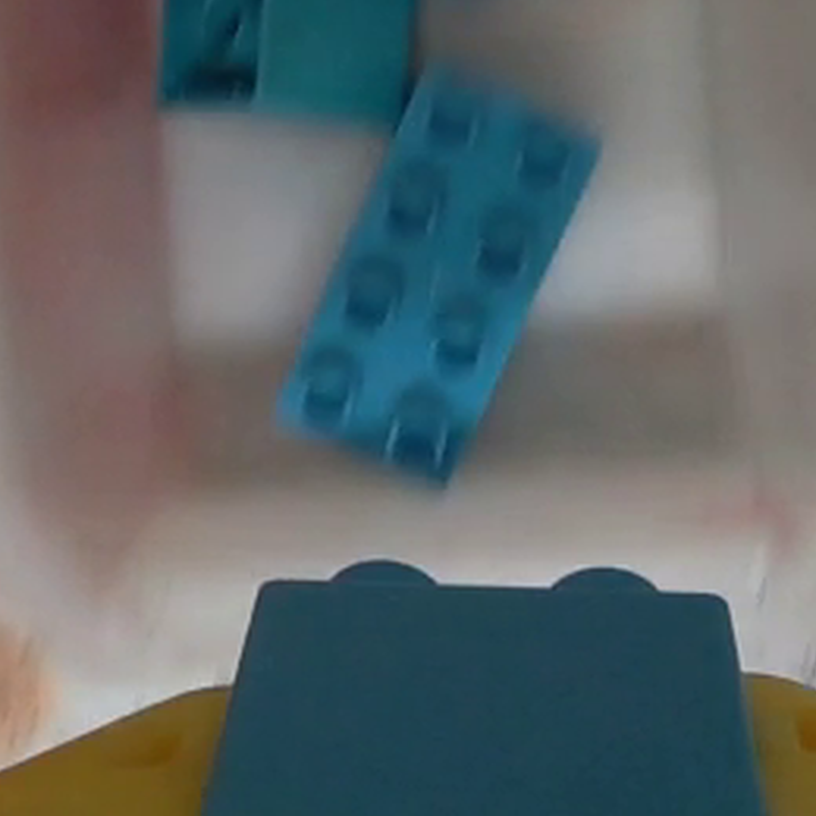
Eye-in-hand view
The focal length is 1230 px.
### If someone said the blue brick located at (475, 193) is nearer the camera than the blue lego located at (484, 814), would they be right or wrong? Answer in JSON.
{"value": "wrong"}

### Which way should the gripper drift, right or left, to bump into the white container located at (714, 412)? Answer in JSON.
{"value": "right"}

